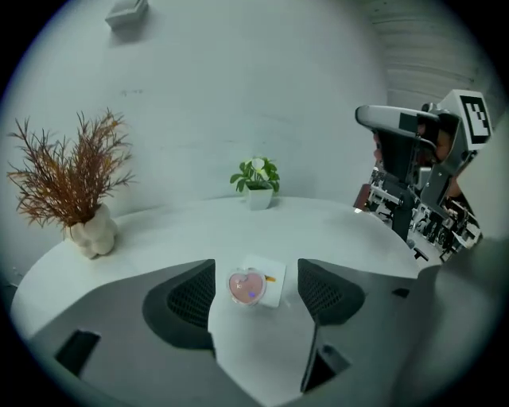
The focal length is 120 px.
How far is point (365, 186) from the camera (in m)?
1.08
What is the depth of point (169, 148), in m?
0.25
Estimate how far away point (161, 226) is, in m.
0.24
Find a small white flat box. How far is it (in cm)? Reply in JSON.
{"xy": [273, 277], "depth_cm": 16.7}
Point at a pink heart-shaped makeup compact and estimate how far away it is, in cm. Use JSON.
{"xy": [246, 286], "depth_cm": 14.7}
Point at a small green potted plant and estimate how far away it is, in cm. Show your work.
Pixel: (256, 181)
Opposite edges: (243, 161), (270, 197)
Size in the image = √((270 − 243)² + (197 − 161)²) = 45 px
True size ≈ 12.3 cm
Distance = focal length × true size ÷ size in the image = 120 × 12.3 ÷ 45 = 32.8 cm
